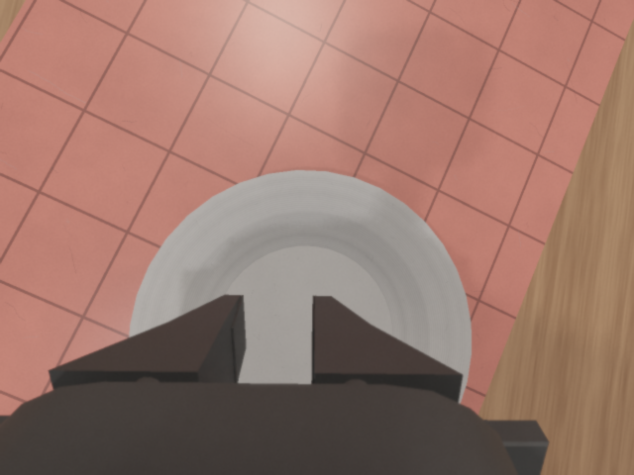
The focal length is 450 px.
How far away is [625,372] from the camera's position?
232mm

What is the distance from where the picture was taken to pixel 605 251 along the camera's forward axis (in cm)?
23.6

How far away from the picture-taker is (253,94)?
0.694 ft

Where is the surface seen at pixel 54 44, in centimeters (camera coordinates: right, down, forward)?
(-11.7, -8.6, 20.0)

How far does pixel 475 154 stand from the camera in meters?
0.23

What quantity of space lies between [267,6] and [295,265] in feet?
0.41

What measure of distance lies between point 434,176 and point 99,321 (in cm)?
16.8

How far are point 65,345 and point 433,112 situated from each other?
201 mm

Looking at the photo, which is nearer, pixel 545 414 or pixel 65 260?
pixel 65 260

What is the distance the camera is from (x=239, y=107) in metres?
0.21

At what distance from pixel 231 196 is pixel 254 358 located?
72 millimetres

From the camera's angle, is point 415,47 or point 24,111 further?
point 415,47

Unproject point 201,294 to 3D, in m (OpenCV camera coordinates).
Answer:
(-0.050, 0.024, 0.193)

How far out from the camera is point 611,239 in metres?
0.24

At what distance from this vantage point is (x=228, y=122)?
0.21 metres

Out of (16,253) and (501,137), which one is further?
(501,137)

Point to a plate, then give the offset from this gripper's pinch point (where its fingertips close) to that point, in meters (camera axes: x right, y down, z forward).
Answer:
(303, 257), offset (0.005, -0.015, 0.078)

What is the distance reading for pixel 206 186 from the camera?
0.674 ft
